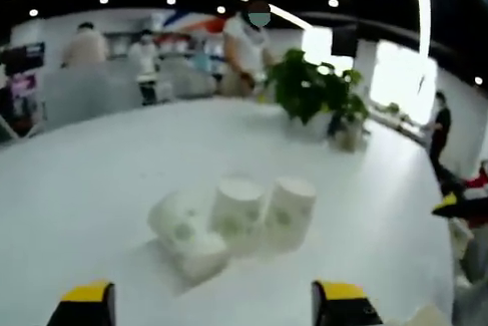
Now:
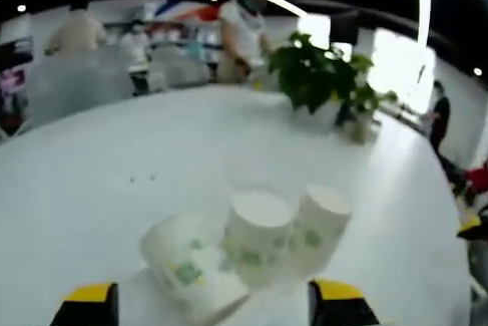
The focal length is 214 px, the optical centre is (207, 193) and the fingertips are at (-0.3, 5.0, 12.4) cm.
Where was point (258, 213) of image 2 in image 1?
[251, 204]
